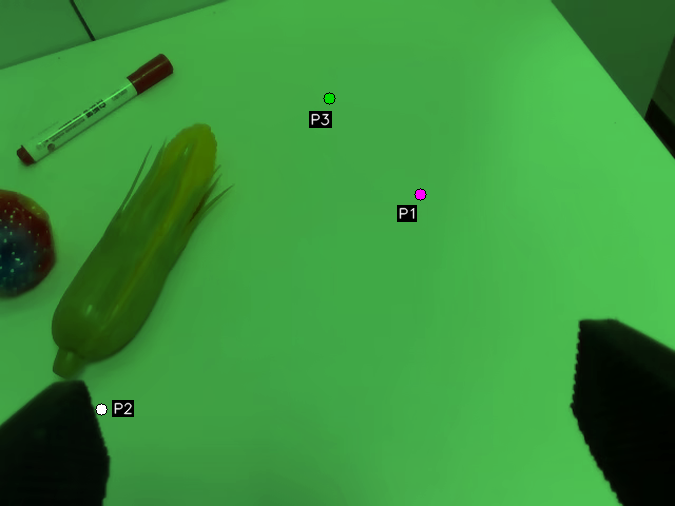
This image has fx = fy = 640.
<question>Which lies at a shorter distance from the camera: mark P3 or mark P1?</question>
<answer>Mark P1 sits closer.</answer>
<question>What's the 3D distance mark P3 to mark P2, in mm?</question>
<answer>That's roughly 315 millimetres.</answer>
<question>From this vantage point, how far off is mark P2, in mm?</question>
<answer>Mark P2 sits about 404 millimetres away.</answer>
